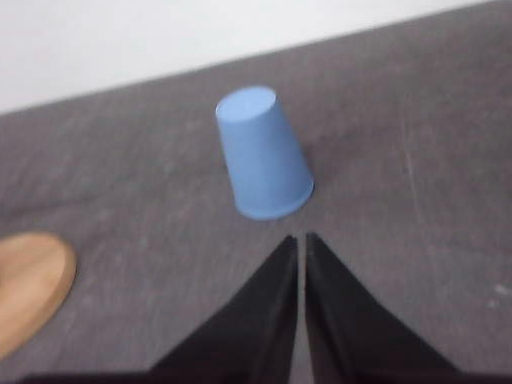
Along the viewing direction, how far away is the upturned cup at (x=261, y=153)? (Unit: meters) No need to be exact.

0.40 meters

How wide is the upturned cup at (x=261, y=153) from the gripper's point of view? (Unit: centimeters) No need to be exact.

7 centimeters

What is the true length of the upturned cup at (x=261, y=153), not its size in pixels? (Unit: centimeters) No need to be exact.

13 centimeters

